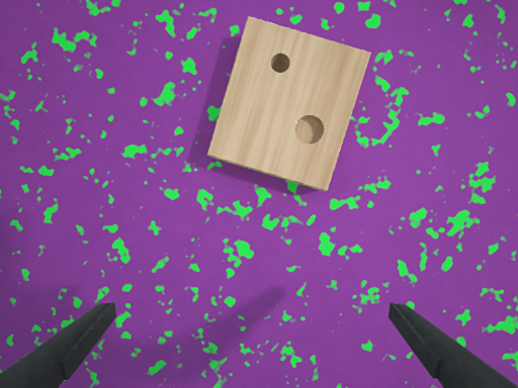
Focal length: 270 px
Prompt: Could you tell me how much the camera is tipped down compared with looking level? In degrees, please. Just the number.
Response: 87

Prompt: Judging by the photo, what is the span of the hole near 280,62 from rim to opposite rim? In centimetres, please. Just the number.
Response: 1.0

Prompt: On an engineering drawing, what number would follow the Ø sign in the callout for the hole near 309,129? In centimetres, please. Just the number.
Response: 1.4

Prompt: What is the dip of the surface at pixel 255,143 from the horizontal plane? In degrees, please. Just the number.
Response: 0

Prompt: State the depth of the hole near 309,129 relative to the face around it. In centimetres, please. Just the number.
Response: 0.6

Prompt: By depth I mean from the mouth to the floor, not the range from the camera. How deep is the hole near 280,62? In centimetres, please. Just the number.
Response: 1.2

